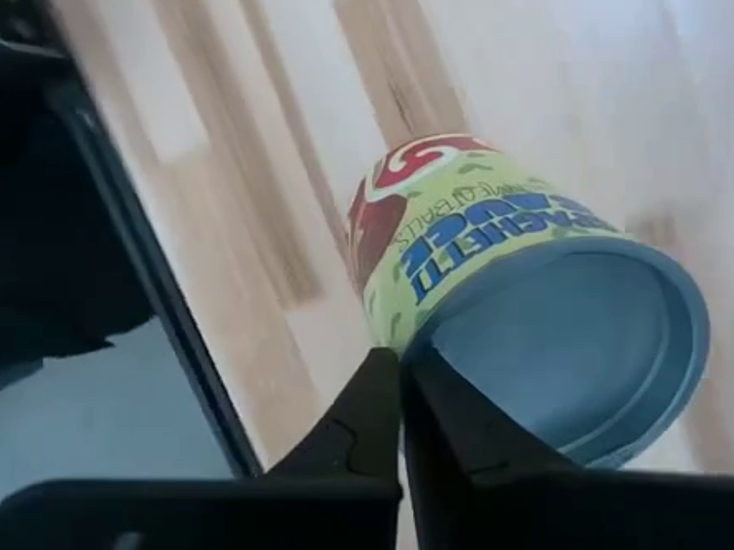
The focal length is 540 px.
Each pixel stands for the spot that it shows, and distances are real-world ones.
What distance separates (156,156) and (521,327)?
241 mm

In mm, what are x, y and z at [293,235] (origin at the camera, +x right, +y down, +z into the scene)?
(-40, -21, 290)

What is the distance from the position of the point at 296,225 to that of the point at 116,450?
1.109 meters

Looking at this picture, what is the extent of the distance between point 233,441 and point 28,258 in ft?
0.945

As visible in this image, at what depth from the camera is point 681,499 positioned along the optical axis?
0.116 feet

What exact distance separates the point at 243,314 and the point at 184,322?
38mm

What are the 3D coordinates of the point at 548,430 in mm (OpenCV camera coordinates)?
(43, 37, 129)

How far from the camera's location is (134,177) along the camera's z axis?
0.299 m

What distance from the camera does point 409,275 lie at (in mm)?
111

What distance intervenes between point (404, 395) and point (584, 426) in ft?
0.199

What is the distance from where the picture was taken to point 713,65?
0.237 meters

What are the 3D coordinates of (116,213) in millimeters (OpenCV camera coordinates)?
(-144, -35, 302)

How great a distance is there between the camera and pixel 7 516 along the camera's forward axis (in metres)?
0.032

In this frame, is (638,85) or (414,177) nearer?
(414,177)

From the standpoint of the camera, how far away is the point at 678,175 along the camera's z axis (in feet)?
0.820

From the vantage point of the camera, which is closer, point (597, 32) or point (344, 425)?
point (344, 425)

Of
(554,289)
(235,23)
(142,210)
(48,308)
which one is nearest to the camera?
(554,289)

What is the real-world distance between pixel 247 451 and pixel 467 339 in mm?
248

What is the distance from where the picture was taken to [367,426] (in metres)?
0.071

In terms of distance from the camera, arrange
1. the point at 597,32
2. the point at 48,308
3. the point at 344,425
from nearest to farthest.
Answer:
the point at 344,425
the point at 597,32
the point at 48,308

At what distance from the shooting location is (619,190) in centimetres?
25.6

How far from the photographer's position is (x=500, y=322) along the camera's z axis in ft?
0.403

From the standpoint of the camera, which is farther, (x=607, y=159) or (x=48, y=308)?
(x=48, y=308)
